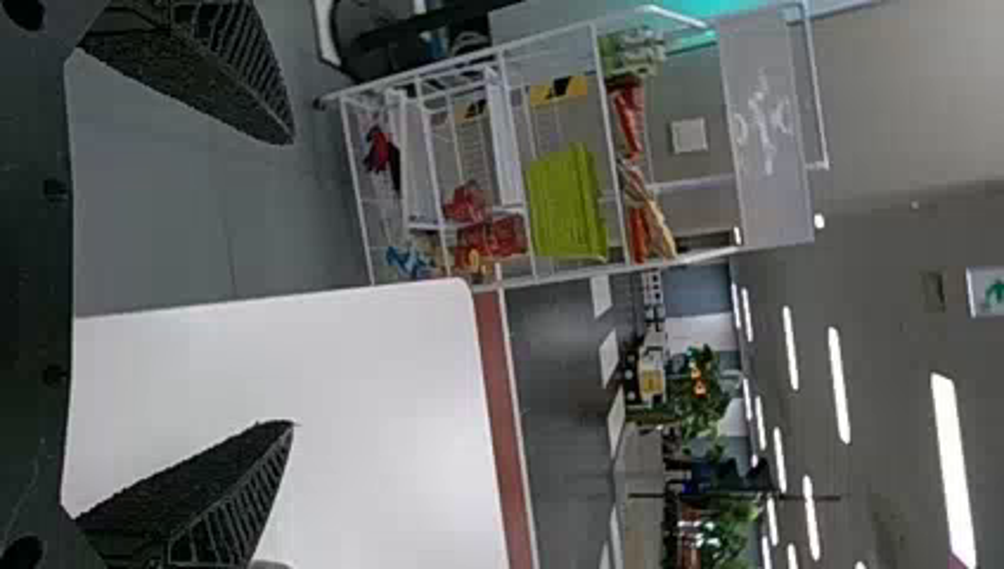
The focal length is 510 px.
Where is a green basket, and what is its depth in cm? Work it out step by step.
Pixel: (567, 205)
Endpoints: (560, 151), (571, 259)
Size in the image = sqrt((571 - 560)^2 + (259 - 151)^2) = 109 px
Actual size ≈ 32.4 cm
Distance = focal length * actual size / size in the image = 510 * 32.4 / 109 = 151.6 cm
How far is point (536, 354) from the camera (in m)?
3.846
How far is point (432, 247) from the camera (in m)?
1.893
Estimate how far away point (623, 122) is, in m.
1.472
